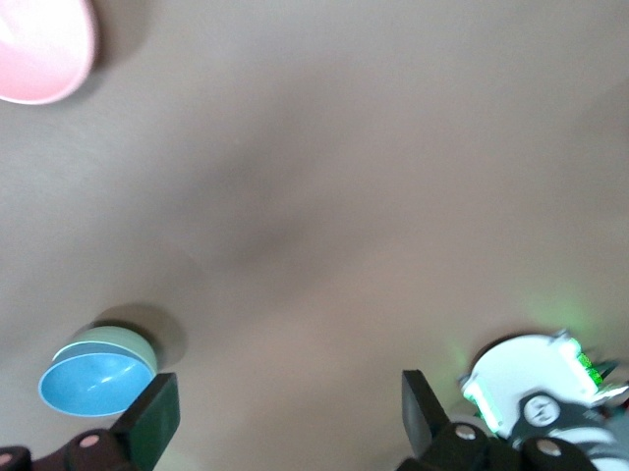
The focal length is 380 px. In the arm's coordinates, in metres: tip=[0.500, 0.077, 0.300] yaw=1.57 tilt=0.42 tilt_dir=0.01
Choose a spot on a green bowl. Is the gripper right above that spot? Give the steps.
Green bowl: at (122, 344)
Spot straight below the gripper: (301, 154)
Error right in the picture ≈ -0.239 m
Error up in the picture ≈ -0.235 m
Picture right, in the arm's axes = (cos(yaw), sin(yaw)) = (cos(1.57), sin(1.57)) = (0.001, 1.000)
Picture up, in the arm's axes = (-sin(yaw), cos(yaw)) = (-1.000, 0.001)
Move = error right × picture right + error up × picture up = -0.239 × (0.001, 1.000) + (-0.235) × (-1.000, 0.001) = (0.235, -0.239) m
Goal = tip + move = (0.500, 0.077) + (0.235, -0.239) = (0.735, -0.162) m
Distance to move = √(0.235² + (-0.239)²) = 0.335 m
Lined up (within 0.02 m)? 0.335 ≥ 0.02, so no
